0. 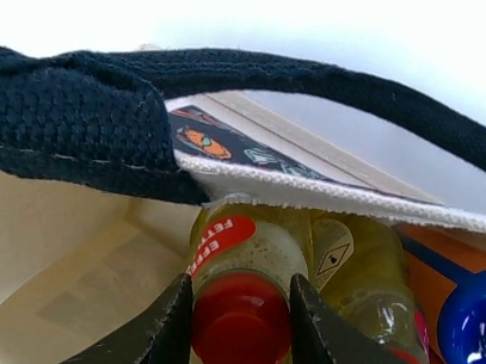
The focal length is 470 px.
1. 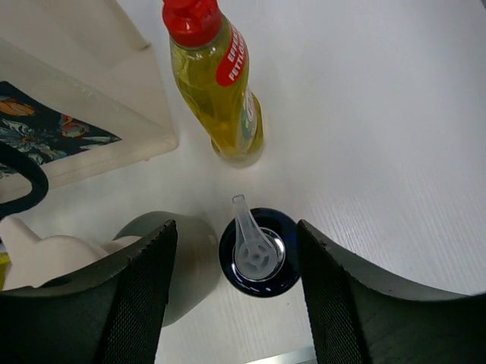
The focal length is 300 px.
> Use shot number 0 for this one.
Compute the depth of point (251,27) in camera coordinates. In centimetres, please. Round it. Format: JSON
{"result_cm": 31}
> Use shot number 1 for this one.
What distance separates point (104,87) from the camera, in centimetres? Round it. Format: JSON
{"result_cm": 25}
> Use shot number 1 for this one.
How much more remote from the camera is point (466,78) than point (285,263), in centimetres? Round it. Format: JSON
{"result_cm": 15}
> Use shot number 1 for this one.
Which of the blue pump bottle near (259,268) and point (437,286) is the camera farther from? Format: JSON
{"result": "point (437,286)"}
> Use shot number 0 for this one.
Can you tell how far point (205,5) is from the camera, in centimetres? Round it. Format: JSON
{"result_cm": 31}
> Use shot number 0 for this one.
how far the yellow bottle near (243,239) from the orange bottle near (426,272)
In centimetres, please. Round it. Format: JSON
{"result_cm": 12}
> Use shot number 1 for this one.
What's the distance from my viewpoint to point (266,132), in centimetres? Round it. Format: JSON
{"result_cm": 33}
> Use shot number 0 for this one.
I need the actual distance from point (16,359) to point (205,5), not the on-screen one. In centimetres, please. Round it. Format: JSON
{"result_cm": 24}
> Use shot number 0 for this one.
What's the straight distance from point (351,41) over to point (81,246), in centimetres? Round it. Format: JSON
{"result_cm": 21}
